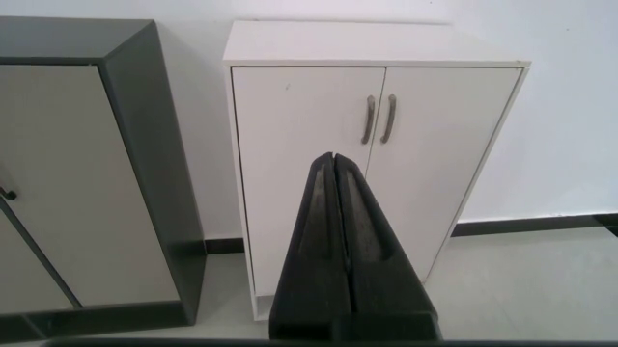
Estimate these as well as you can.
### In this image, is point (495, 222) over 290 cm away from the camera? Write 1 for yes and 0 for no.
0

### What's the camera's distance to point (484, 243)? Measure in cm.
132.3

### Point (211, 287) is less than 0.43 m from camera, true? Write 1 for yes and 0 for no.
0

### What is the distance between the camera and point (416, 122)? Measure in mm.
659

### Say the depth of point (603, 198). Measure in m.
1.371

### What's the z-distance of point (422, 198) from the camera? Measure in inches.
32.2

